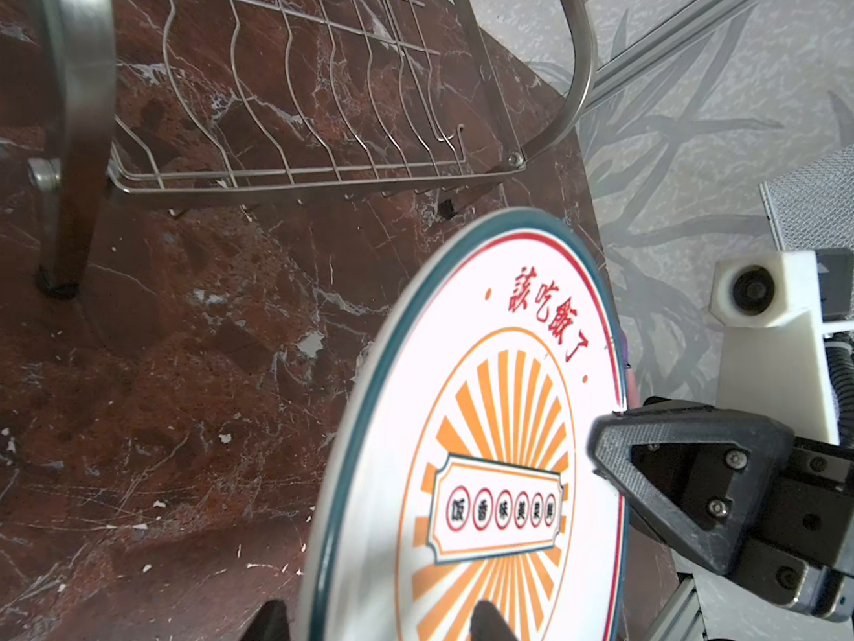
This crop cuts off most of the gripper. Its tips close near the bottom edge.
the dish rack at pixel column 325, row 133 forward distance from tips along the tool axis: 0.304 m
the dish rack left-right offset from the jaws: 0.040 m to the left
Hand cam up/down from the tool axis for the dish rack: up
